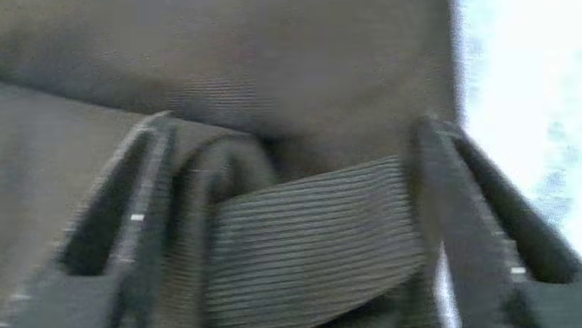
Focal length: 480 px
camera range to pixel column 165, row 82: 126 millimeters
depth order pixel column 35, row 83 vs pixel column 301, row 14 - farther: pixel column 35, row 83
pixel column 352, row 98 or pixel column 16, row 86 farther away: pixel column 16, row 86
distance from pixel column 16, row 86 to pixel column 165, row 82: 50 millimeters
